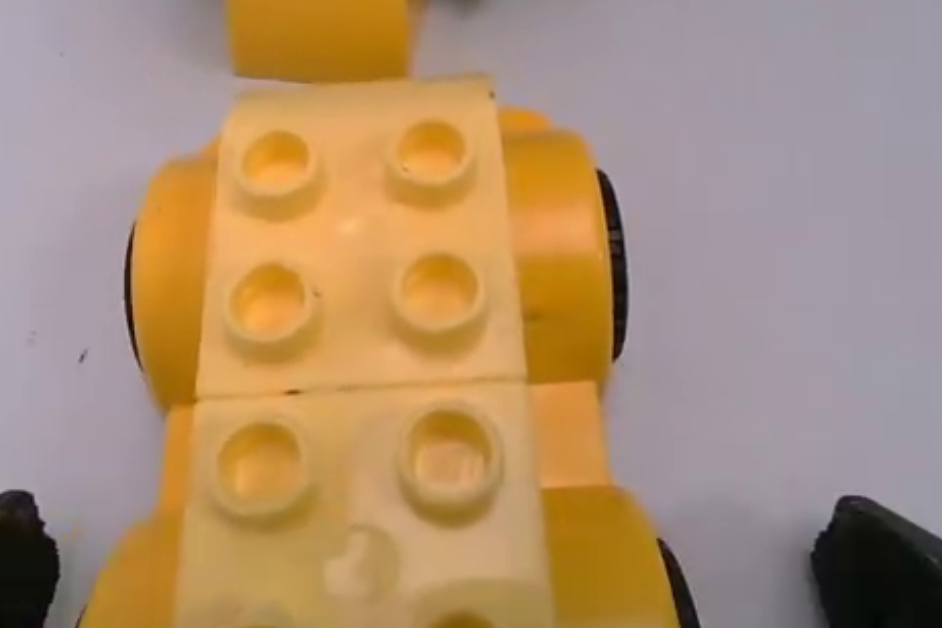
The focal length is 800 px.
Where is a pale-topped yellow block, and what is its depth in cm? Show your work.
Pixel: (361, 592)
Endpoints: (180, 558), (547, 558)
Size in the image = 547 − 180 = 367 px
Physical size ≈ 2.9 cm
Depth = focal length × physical size / size in the image = 800 × 2.9 / 367 = 6.3 cm
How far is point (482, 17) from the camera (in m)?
0.150
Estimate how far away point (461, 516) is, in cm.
6.5
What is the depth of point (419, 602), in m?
0.062
